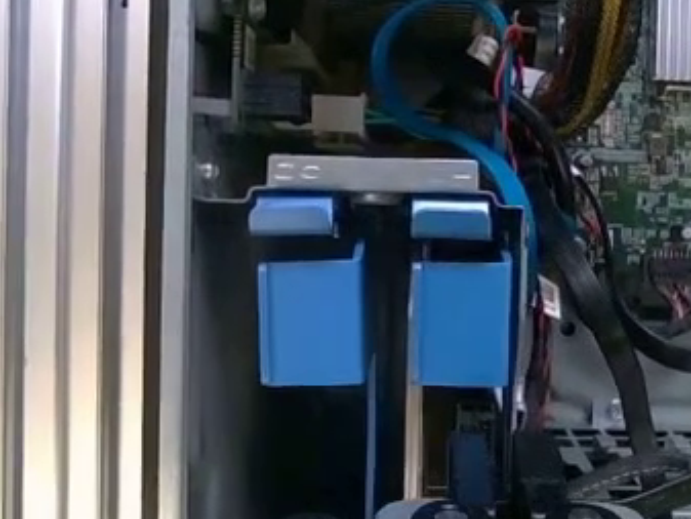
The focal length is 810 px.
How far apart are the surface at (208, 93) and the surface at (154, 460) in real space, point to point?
about 0.077 m
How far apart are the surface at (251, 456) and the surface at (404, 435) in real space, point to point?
about 0.066 m
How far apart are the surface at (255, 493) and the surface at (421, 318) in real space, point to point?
about 0.102 m
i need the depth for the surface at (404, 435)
about 0.186 m
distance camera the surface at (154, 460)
about 0.167 m
